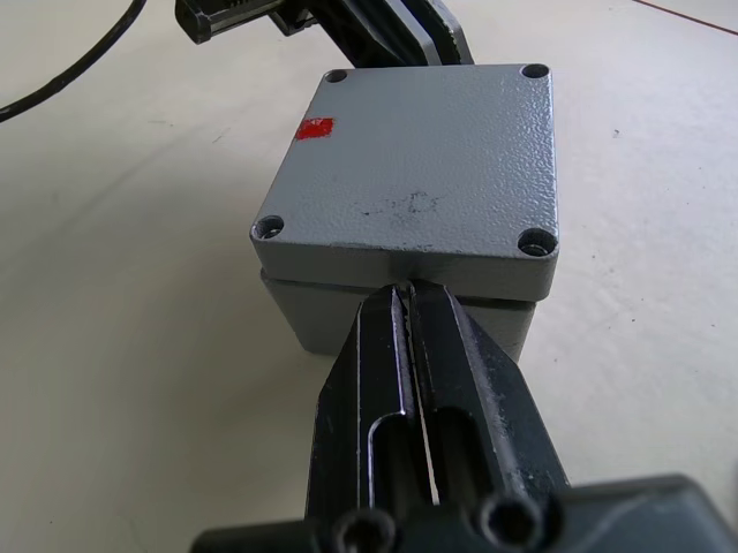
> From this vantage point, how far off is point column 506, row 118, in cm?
12 cm
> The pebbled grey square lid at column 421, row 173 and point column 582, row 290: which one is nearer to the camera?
The pebbled grey square lid at column 421, row 173
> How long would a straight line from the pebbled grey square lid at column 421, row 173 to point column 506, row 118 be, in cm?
3 cm
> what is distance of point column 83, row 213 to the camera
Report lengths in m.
0.22 m
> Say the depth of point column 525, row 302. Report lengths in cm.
11 cm
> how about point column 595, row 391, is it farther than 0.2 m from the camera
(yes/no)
No
